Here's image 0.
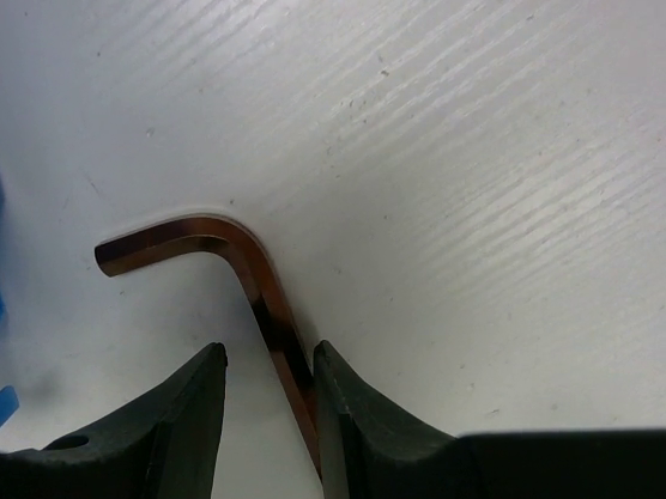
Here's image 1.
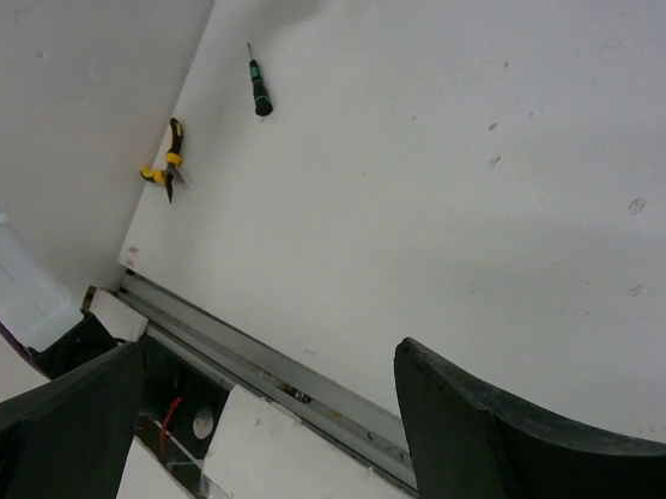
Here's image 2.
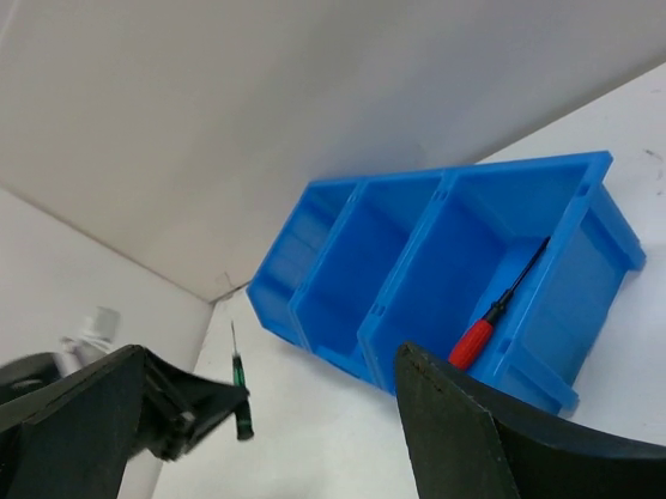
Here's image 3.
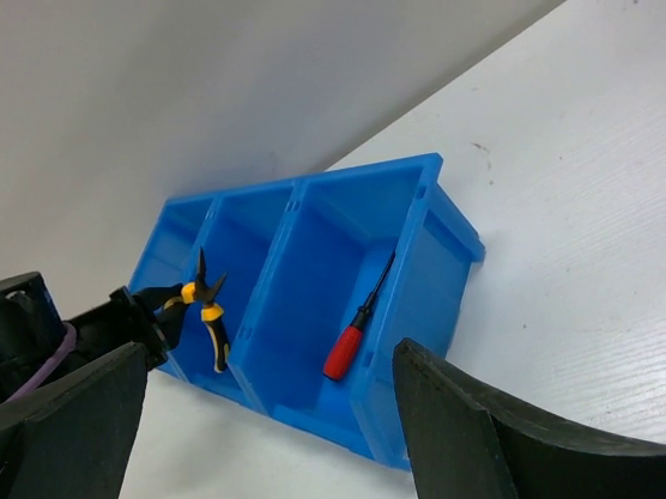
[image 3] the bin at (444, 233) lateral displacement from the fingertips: right 13.5 cm
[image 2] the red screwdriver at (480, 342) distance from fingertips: 37.2 cm
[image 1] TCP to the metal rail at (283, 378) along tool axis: 12.4 cm
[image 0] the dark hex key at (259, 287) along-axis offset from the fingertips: 1.3 cm
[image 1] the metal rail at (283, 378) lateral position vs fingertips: right 0.4 cm
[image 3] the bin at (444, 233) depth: 38.1 cm
